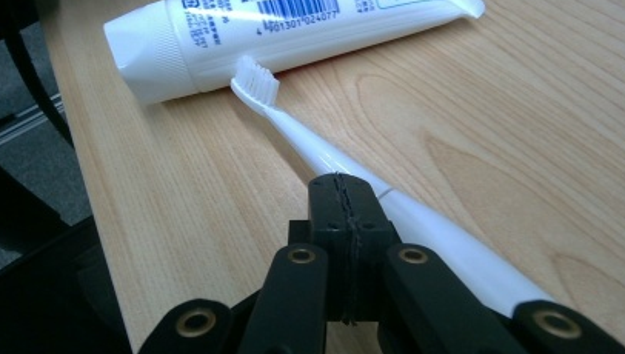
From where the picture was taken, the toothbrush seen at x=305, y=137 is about 5 in away.
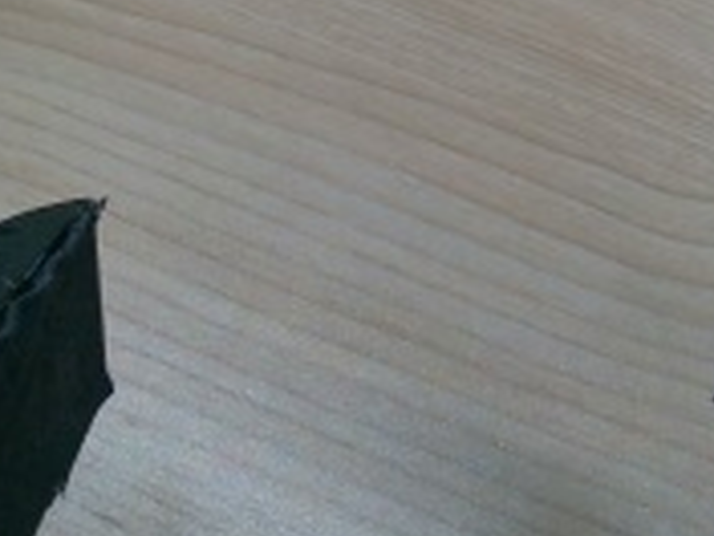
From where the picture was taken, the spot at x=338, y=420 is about 5 in away.
